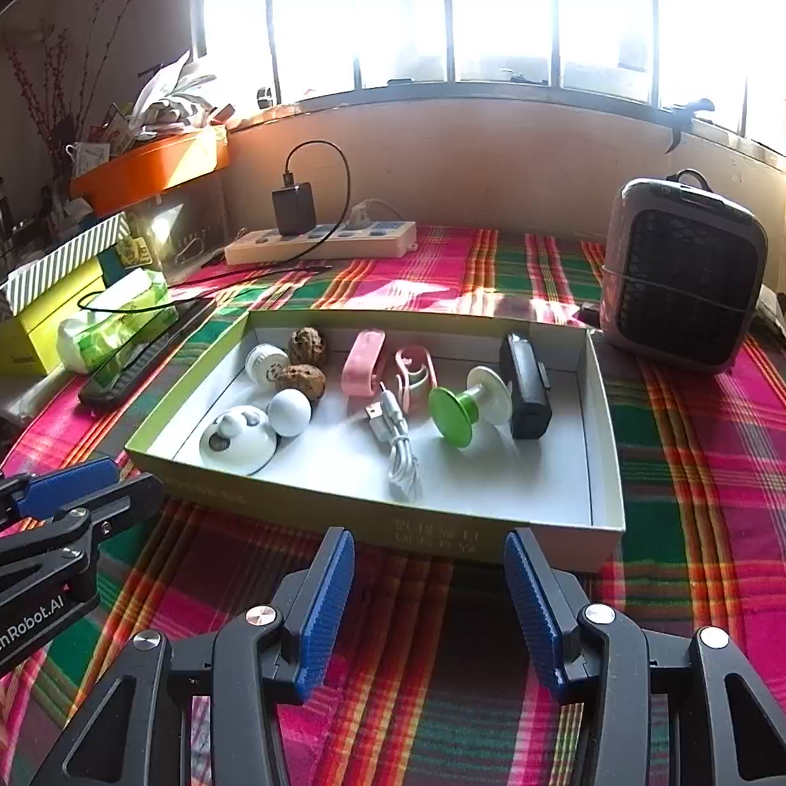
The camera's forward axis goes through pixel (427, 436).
I need the 3D location of the small heater in the camera's coordinate frame (x right, y down, z forward). What is it in cm?
Answer:
(16.7, -11.7, 19.7)
In cm, what is the displacement from the camera's optical center to the white ball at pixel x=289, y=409? Use the axes x right, y down, z forward.
Answer:
(-7.5, -1.5, 21.2)
